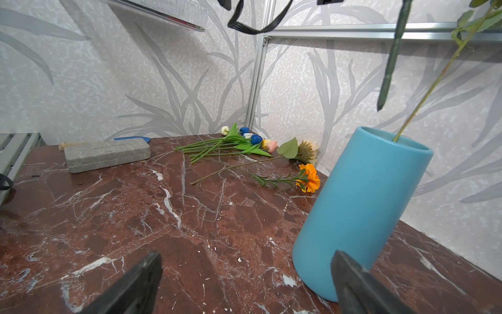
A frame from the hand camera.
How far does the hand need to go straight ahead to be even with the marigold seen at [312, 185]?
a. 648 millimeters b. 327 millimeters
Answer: b.
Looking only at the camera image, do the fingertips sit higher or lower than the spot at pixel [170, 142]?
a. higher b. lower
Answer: b.
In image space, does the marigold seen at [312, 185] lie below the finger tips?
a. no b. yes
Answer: a.
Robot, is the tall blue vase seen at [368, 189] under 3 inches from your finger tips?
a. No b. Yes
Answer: a.
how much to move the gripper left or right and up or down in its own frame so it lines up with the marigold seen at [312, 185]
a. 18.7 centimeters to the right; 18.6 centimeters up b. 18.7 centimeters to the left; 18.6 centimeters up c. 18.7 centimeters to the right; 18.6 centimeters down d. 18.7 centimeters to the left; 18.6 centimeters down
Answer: c.
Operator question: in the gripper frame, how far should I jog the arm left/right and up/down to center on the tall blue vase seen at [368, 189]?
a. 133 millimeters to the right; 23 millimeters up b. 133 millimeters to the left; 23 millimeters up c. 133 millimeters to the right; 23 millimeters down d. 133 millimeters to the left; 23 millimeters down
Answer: c.
